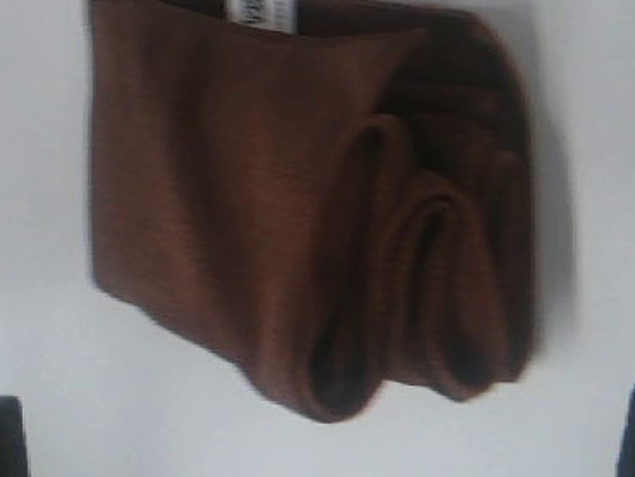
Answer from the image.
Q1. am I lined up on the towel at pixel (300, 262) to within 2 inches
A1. Yes.

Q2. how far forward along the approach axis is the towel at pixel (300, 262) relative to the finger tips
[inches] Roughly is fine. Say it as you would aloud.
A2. Five inches.

